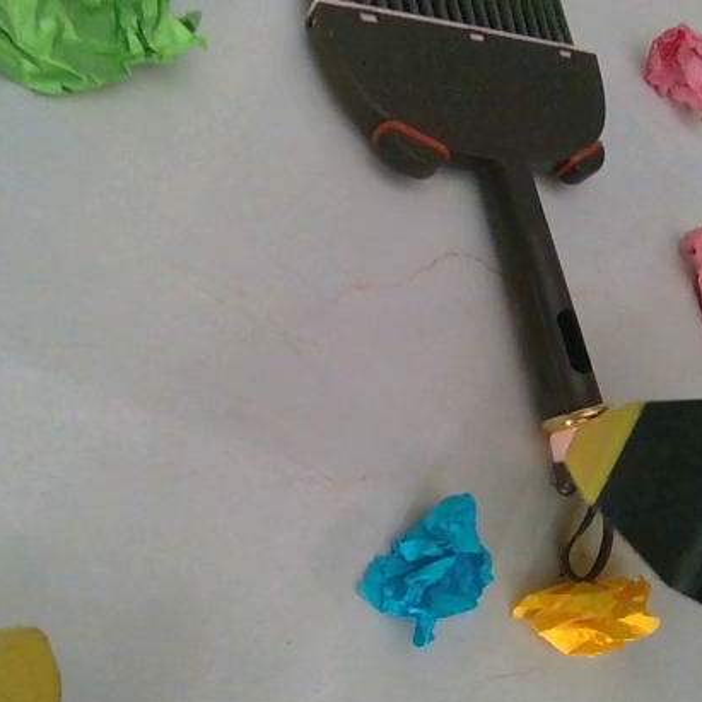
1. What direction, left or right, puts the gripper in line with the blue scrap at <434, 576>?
right
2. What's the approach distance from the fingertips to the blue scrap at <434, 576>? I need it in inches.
4.2 inches
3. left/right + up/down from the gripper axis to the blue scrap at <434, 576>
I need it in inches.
0.6 inches to the right, 2.9 inches down
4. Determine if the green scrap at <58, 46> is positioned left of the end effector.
yes
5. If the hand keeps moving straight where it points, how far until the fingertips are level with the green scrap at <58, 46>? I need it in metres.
0.158 metres
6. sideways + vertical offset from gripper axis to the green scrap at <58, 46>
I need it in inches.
3.9 inches to the left, 3.3 inches up
